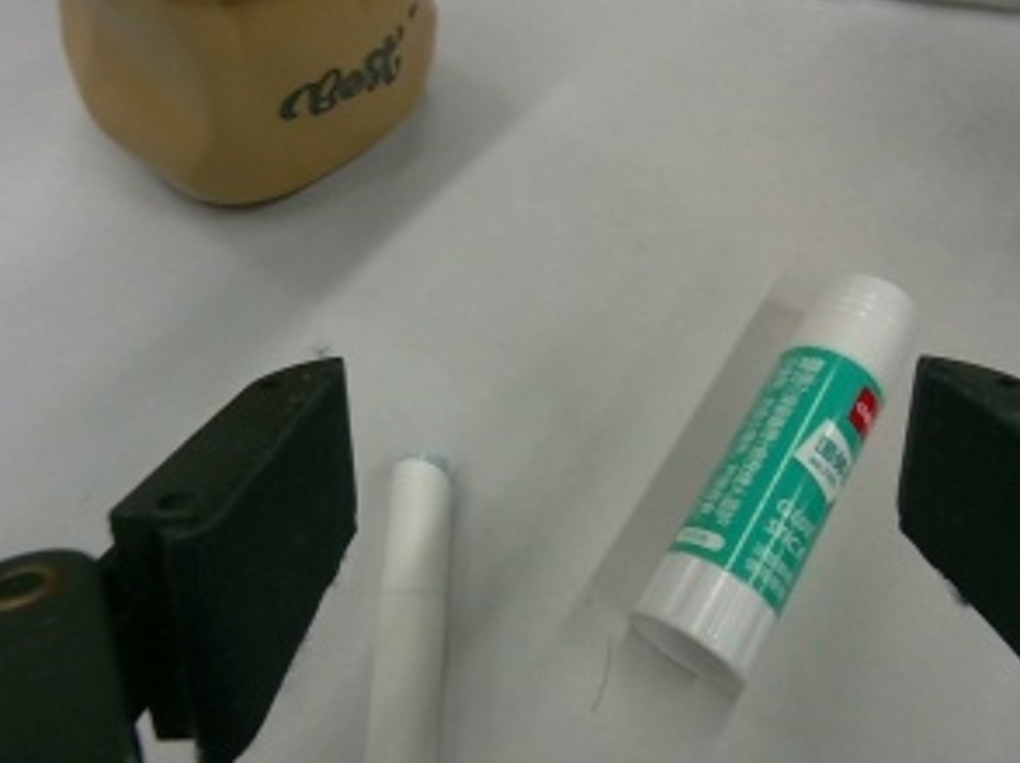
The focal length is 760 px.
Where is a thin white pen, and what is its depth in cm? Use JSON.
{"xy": [411, 608], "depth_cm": 14.4}
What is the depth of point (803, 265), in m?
0.208
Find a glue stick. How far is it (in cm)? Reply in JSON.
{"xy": [778, 480], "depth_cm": 15.1}
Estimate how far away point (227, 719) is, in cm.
6.7
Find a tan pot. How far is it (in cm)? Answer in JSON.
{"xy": [241, 50], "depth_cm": 14.4}
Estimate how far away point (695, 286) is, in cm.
19.9
